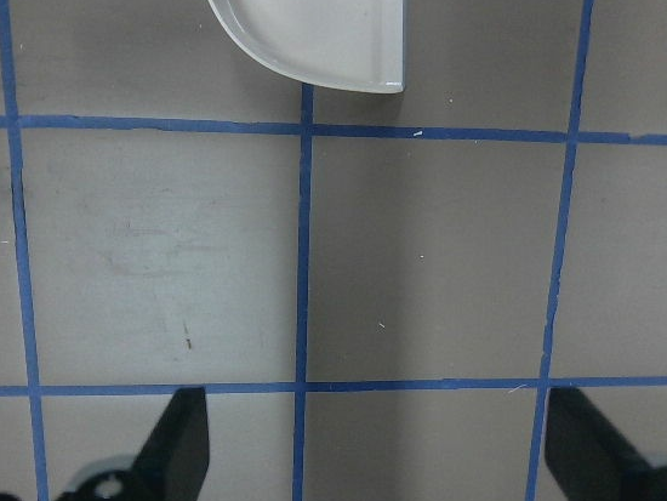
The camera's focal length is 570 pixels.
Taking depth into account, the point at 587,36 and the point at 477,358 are 30 cm apart.
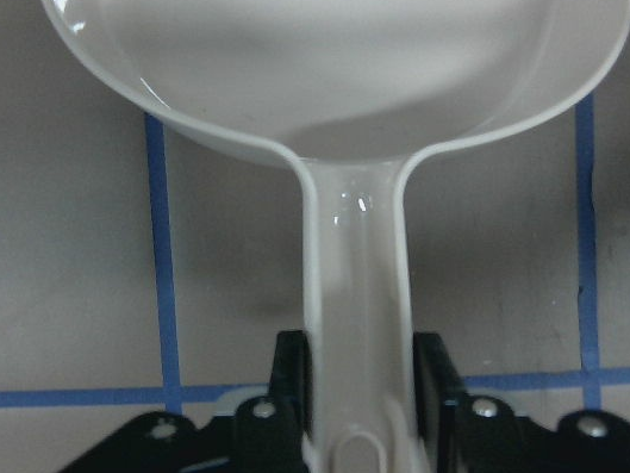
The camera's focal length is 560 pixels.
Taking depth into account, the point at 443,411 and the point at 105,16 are 18 cm apart.
